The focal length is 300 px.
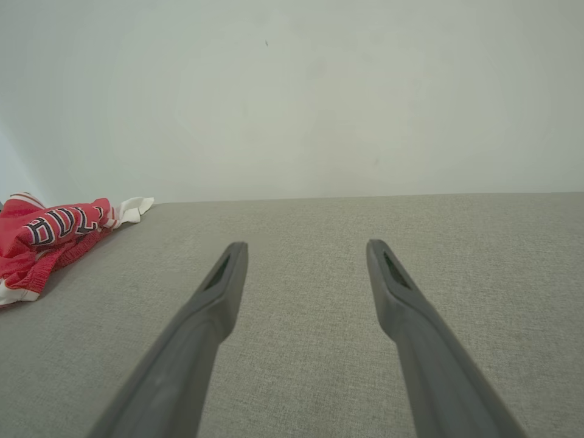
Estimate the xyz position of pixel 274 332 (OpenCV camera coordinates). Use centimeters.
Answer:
(-1.5, 9.5, 24.4)

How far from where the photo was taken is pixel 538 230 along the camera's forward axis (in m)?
0.280

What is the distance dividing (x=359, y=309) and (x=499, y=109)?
0.465m

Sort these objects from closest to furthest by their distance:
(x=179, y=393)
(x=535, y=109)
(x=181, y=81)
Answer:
(x=179, y=393), (x=535, y=109), (x=181, y=81)

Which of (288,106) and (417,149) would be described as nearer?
(417,149)

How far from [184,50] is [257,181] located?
305 mm

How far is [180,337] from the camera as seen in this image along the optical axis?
0.071 meters

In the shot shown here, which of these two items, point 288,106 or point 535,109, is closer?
point 535,109

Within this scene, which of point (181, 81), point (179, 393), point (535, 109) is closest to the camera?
point (179, 393)

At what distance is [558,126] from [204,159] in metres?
0.725

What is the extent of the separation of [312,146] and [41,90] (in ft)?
2.547

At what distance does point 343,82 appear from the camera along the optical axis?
1.846 feet

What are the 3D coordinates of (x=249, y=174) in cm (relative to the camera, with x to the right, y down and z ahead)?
(-10.0, -10.6, 72.9)

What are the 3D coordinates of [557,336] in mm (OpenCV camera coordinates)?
(182, 80, 177)

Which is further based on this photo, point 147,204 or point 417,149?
point 147,204

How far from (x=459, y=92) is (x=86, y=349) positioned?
0.628 meters

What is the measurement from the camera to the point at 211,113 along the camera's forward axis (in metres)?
0.696

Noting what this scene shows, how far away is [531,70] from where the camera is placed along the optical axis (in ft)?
1.454

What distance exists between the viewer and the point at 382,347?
8.10 inches

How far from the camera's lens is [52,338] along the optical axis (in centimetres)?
31.1

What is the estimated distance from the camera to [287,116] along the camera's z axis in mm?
633

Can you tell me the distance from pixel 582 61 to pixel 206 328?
633 millimetres

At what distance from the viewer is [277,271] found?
314mm
